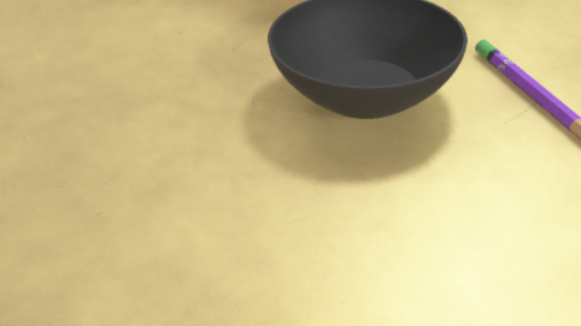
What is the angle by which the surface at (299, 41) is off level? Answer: ~55°
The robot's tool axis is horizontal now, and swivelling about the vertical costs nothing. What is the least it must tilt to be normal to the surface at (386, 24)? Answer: ~35°
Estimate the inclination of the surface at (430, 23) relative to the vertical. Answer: ~25°
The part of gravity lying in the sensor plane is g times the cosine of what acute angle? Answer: ~38°
